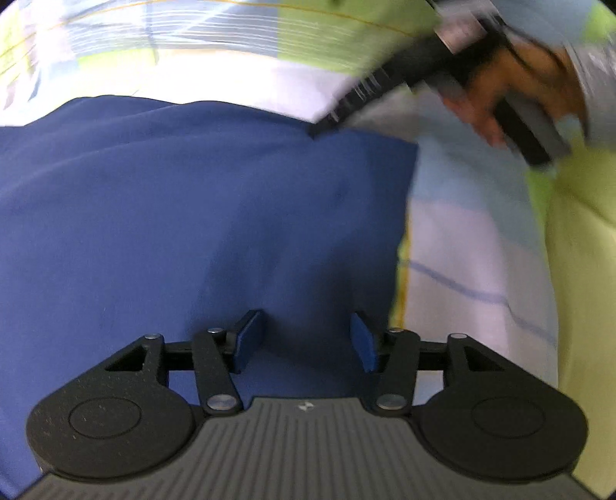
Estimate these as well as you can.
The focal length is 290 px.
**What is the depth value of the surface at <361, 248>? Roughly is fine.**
Maybe 0.18 m.

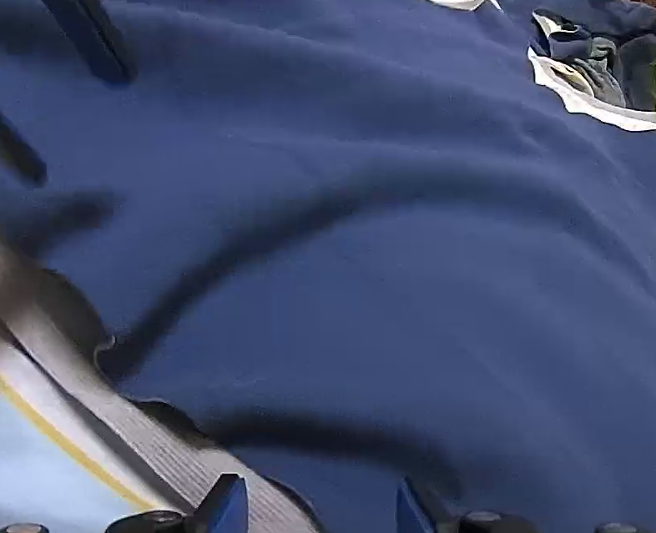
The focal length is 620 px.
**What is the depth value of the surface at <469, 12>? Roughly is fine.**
Maybe 0.60 m.

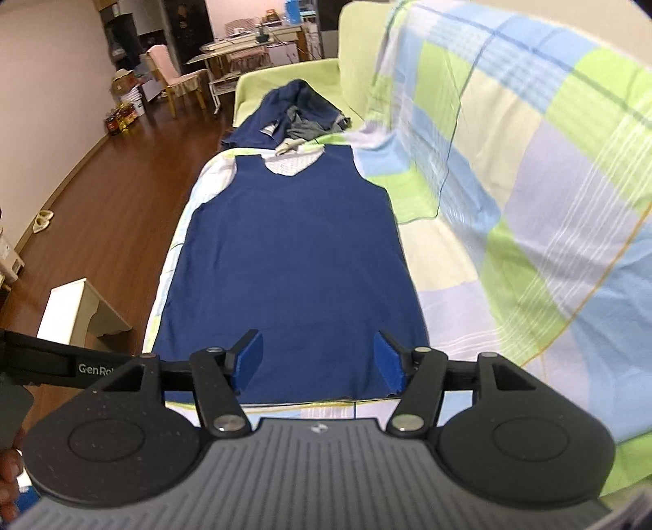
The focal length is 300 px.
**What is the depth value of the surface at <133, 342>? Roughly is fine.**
Maybe 1.09 m.

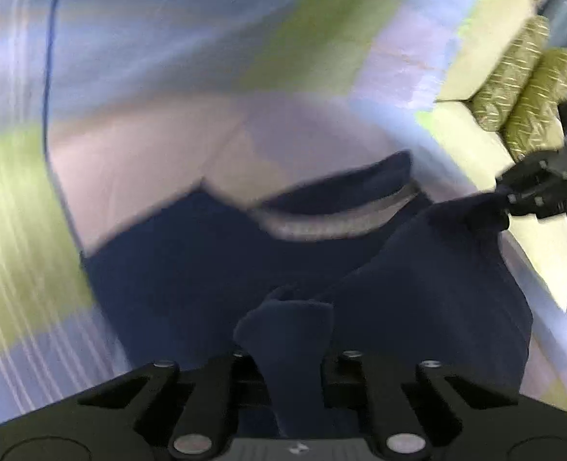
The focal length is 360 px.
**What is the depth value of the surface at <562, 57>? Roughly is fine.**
Maybe 0.66 m.

